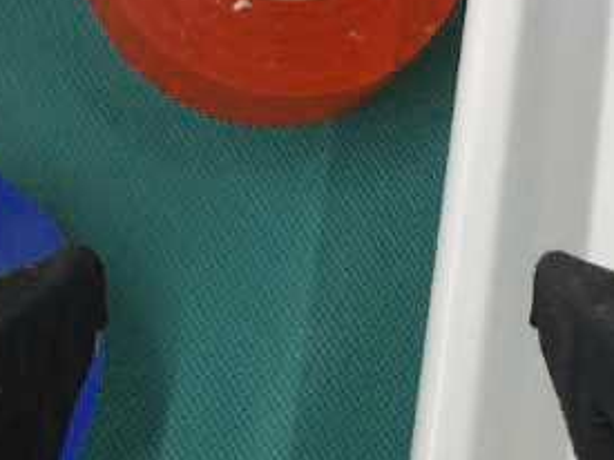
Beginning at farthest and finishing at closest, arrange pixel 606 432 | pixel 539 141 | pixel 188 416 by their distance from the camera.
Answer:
pixel 539 141, pixel 188 416, pixel 606 432

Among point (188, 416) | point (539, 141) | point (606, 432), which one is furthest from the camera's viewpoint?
point (539, 141)

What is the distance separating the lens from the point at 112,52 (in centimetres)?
28.0

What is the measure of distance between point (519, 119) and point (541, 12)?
0.190 feet

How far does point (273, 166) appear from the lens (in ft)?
0.92

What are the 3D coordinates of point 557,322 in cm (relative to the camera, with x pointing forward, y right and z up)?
(14.4, 2.5, -0.9)

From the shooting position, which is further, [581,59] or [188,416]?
[581,59]

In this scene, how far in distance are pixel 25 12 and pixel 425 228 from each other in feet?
0.29

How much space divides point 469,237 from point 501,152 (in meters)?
0.02

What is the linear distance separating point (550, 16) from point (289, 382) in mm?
95

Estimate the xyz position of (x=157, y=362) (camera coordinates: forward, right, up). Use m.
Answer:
(0.266, -0.027, -0.024)

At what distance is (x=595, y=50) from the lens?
0.987 feet

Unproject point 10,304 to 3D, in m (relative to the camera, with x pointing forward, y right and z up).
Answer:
(0.128, -0.026, -0.007)

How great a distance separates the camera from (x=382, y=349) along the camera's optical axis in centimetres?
27.5

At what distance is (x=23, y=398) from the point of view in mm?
126

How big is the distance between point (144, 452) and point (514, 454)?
70 mm

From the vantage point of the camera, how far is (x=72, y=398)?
0.467 feet

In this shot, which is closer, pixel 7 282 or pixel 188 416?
pixel 7 282

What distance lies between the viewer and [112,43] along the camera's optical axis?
27.9 centimetres

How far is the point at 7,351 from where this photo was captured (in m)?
0.12

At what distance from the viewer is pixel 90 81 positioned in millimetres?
277
